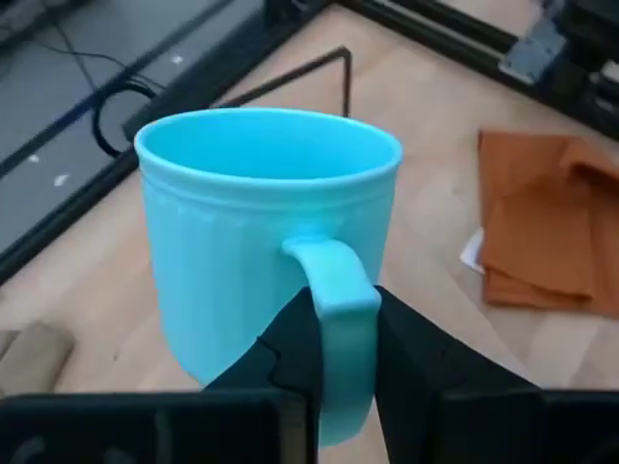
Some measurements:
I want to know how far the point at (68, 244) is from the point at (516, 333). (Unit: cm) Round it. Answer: 51 cm
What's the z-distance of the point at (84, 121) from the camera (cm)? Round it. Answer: 166 cm
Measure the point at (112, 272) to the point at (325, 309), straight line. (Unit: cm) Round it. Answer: 45 cm
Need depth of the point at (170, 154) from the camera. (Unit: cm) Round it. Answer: 15 cm
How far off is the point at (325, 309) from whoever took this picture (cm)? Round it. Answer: 8 cm
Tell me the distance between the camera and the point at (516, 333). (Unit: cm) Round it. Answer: 43 cm
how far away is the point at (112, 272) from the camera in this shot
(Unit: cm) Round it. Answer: 47 cm
